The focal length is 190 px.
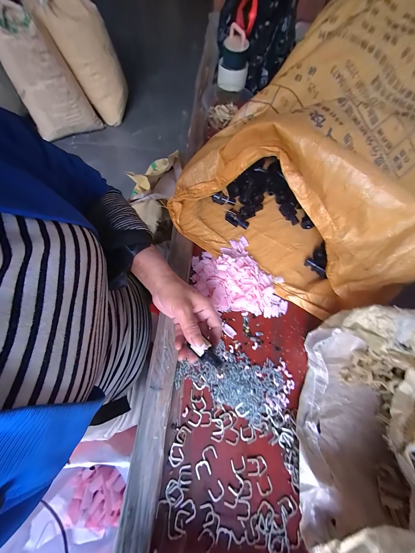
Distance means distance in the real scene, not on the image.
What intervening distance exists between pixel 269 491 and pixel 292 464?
45 mm

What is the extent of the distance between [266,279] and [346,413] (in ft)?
0.795

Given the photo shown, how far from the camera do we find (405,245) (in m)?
0.268

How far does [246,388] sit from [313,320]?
172 millimetres

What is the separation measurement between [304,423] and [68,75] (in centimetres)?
207.4

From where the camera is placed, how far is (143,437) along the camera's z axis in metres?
0.255

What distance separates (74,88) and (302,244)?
5.995 ft

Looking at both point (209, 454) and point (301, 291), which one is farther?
point (301, 291)

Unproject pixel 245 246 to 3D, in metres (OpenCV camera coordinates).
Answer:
(0.079, -0.063, 0.387)

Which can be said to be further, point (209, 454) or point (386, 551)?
point (209, 454)

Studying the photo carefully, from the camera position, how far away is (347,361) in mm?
317

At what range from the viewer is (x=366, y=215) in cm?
29.0

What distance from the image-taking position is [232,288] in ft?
1.114

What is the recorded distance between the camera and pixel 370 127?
347mm

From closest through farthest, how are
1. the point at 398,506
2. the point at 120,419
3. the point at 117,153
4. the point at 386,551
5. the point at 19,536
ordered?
the point at 386,551
the point at 398,506
the point at 120,419
the point at 19,536
the point at 117,153

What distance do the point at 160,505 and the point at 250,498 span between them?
0.386 ft

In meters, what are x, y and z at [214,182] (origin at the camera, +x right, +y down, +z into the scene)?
(0.013, -0.187, 0.372)

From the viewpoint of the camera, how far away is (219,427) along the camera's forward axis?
276 millimetres

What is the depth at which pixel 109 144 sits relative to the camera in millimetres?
1532

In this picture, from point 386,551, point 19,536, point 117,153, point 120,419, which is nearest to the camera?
point 386,551

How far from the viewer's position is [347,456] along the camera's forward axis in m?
0.269

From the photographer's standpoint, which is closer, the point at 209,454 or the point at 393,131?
the point at 209,454

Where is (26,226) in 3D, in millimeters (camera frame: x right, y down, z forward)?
(-147, -40, 151)
